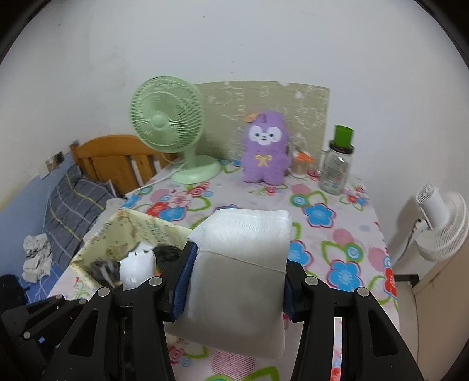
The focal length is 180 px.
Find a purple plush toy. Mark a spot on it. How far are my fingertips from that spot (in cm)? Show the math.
Where the fingertips would meet: at (234, 250), depth ≈ 12.9 cm
Purple plush toy: at (265, 149), depth ≈ 47.2 cm
Ahead = object depth - fingertip depth = 47.2 - 12.9 = 34.3 cm
Right of the fingertips ≈ 8.6 cm
Down from the fingertips ≈ -17.6 cm
Straight-line distance = √(ahead² + right² + down²) = √(34.3² + 8.6² + (-17.6)²) = 39.5 cm
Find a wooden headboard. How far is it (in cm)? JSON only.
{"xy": [117, 158], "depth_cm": 79.3}
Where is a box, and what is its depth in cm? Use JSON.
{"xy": [140, 229], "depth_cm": 30.6}
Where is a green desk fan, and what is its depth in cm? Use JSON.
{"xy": [166, 117], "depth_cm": 37.3}
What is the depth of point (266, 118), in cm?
50.1
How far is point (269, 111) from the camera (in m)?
0.504
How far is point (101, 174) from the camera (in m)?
0.931
